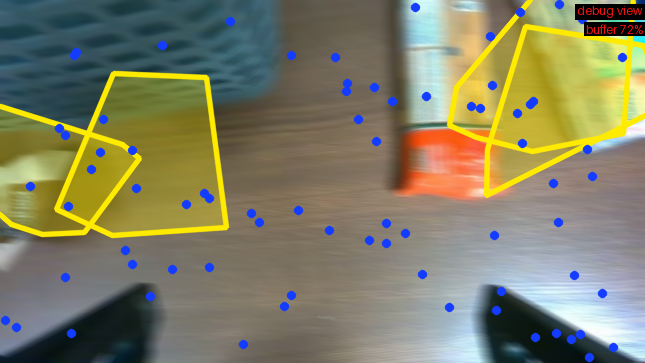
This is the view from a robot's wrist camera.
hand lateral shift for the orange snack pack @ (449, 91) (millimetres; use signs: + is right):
124
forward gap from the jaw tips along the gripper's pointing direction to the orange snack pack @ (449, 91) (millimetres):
251
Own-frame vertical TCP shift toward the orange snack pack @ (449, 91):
up
